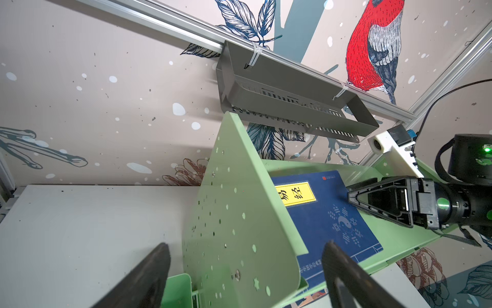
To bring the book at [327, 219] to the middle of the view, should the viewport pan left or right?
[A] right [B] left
[A] right

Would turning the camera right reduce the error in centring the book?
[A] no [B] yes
[B] yes

